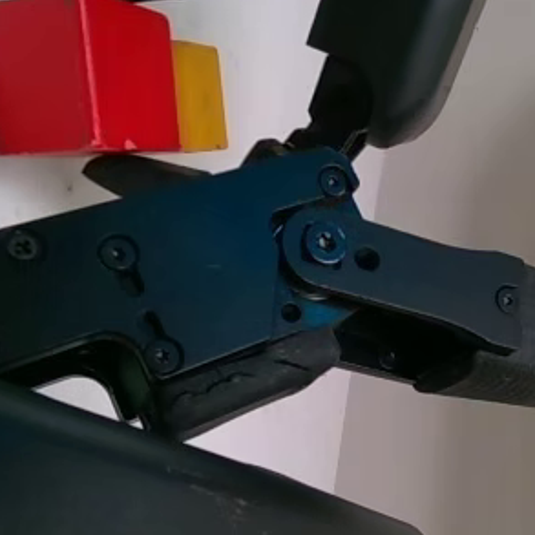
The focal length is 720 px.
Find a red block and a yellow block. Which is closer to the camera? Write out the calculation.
Red block: pixel (73, 61), depth: about 23.9 cm
Yellow block: pixel (196, 61), depth: about 30.8 cm
Depths: 23.9 < 30.8
Closer: red block
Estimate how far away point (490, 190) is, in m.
0.786
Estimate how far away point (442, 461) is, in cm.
66.8
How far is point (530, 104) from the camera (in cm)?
81.7
